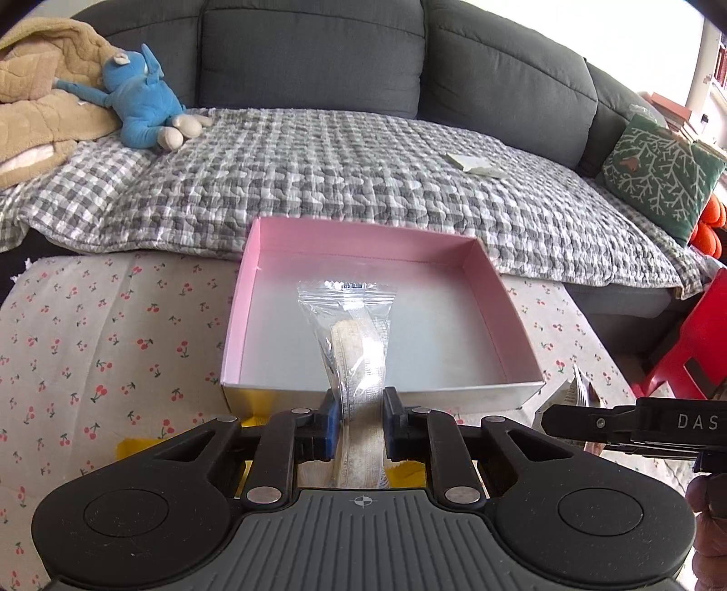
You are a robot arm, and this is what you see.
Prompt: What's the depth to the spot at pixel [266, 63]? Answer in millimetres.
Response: About 602 millimetres.

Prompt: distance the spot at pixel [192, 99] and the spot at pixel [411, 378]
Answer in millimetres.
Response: Somewhere around 810 millimetres.

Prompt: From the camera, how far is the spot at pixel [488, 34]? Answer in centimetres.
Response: Looks like 64.0 centimetres.

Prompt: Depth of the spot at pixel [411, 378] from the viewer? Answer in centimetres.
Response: The spot at pixel [411, 378] sits about 28.5 centimetres away.

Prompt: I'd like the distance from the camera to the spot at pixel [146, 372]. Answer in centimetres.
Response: Its depth is about 24.5 centimetres.

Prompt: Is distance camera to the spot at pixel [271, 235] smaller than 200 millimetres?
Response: No.

